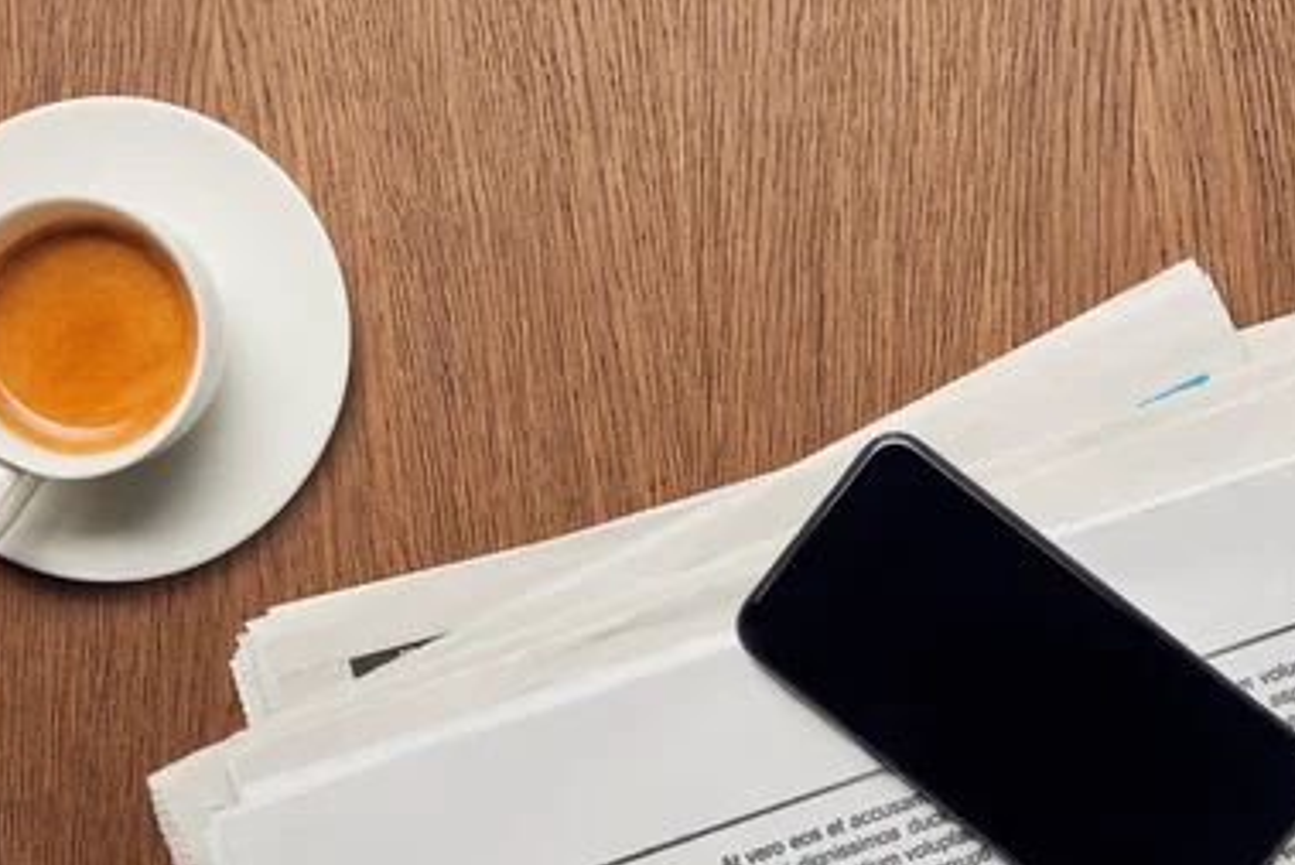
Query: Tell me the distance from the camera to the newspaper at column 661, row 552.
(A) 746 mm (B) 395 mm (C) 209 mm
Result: (A) 746 mm
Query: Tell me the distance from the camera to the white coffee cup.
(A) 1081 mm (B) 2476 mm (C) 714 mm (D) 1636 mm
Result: (C) 714 mm
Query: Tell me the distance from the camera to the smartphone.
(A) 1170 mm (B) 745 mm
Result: (B) 745 mm
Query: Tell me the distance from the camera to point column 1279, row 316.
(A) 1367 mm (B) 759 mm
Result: (B) 759 mm
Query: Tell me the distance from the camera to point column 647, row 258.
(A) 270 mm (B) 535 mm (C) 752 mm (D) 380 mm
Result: (C) 752 mm
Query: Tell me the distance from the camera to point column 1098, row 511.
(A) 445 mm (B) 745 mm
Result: (B) 745 mm
